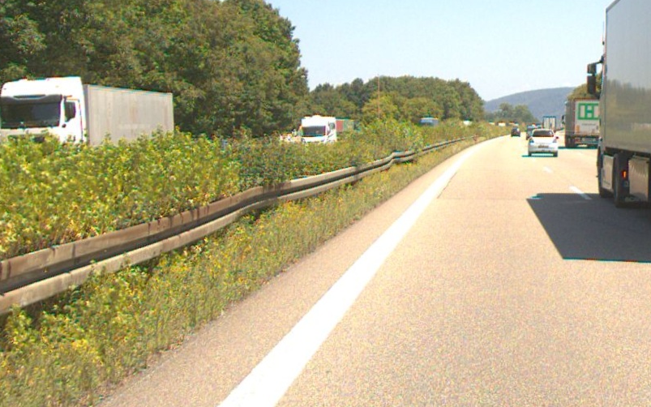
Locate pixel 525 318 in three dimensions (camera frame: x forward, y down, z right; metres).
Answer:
(10.61, 0.90, 1.62)

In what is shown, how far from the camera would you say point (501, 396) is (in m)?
7.66

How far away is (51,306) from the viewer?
9.24 m

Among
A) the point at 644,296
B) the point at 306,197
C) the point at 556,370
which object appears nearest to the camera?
the point at 556,370

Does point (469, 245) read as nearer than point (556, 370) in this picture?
No

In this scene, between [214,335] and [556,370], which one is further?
[214,335]

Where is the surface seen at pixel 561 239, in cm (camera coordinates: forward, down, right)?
(1807, 49, 328)

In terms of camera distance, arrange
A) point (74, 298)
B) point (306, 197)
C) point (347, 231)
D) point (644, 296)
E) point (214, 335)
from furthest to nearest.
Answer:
1. point (306, 197)
2. point (347, 231)
3. point (644, 296)
4. point (214, 335)
5. point (74, 298)

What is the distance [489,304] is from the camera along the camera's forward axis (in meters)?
11.5

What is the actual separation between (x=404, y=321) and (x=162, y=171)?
2532mm

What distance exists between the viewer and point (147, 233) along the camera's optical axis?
10884 millimetres

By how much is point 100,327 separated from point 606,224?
530 inches

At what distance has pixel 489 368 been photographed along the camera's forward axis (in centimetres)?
847

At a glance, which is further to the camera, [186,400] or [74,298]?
[74,298]

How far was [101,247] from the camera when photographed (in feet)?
31.6

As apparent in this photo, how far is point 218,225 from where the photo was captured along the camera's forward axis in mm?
14076

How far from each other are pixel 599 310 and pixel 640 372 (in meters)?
2.83

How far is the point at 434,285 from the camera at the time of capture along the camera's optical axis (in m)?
12.8

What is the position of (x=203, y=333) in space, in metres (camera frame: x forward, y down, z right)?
(9.94, 0.91, -0.89)

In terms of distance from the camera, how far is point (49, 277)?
882cm

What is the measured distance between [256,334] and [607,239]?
9253 mm

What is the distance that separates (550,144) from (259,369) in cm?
6442

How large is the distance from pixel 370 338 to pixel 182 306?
148cm
